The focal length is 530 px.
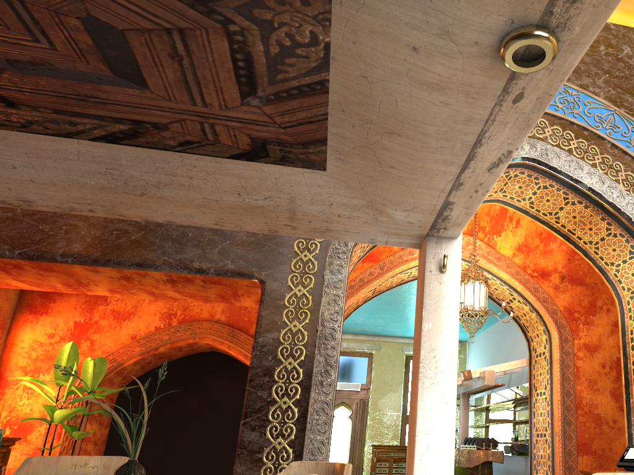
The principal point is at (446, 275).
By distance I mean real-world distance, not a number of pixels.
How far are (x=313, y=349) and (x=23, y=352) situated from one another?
16.5 feet

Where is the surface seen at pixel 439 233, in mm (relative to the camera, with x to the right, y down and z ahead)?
(-33, -244, 3078)

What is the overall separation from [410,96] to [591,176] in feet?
14.8

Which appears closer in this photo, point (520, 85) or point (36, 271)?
point (520, 85)

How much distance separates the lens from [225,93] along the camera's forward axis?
6.69 ft

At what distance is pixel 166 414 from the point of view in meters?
8.01

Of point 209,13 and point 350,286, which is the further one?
point 350,286

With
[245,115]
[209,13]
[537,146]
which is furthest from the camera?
[537,146]

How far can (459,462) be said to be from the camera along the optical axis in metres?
9.83

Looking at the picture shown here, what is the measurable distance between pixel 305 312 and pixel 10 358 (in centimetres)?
505

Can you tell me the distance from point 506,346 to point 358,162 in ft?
35.9

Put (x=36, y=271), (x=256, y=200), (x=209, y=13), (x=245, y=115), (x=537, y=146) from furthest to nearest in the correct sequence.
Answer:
(x=537, y=146) > (x=36, y=271) > (x=256, y=200) > (x=245, y=115) > (x=209, y=13)

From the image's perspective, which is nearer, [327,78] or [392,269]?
[327,78]

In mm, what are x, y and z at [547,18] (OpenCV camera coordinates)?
(286, -740, 1521)

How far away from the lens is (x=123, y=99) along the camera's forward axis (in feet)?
6.88

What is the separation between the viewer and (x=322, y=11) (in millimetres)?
1642

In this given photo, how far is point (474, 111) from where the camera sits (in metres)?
1.95

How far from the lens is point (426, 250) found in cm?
310

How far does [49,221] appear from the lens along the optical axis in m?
4.69

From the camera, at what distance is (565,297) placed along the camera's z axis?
9.16 meters

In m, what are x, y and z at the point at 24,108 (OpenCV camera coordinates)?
(-1.74, -0.69, 2.17)

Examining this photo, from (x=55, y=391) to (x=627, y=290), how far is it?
7.66 meters

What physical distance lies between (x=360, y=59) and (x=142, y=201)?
165cm
